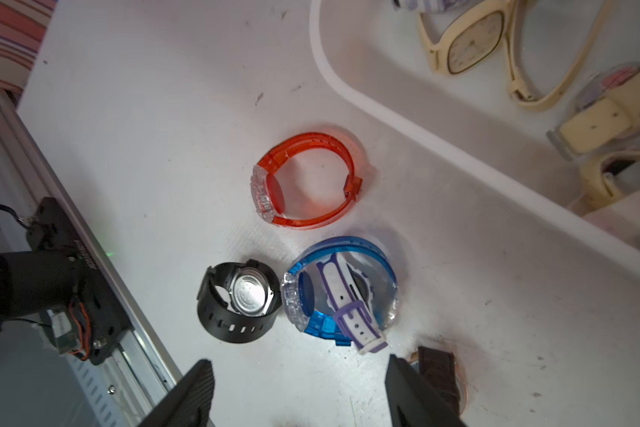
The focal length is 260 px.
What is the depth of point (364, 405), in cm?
18.9
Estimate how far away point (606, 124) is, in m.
0.114
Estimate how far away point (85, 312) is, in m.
0.282
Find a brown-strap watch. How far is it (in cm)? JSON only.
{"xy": [437, 367], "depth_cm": 15.0}
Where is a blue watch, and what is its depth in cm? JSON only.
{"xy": [318, 322], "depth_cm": 17.4}
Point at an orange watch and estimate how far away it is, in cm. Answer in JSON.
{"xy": [266, 192], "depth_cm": 17.7}
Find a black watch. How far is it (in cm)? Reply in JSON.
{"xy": [240, 302], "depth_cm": 19.6}
